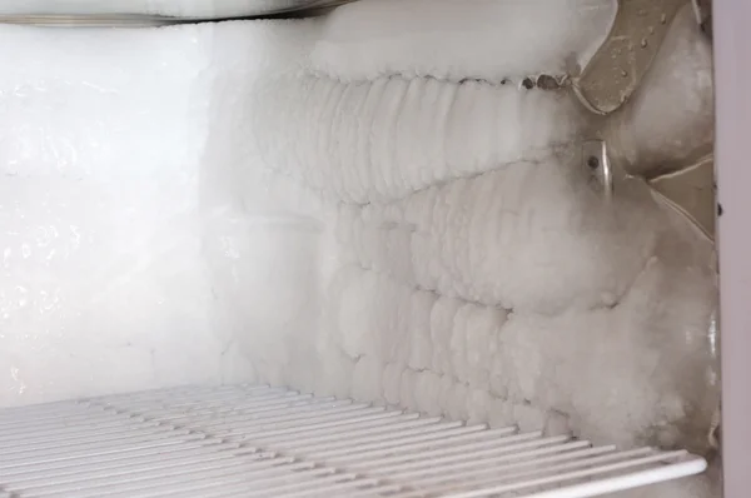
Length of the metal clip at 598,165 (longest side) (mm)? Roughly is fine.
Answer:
33
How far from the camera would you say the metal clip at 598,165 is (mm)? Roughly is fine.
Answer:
800
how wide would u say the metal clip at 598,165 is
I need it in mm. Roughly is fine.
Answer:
13
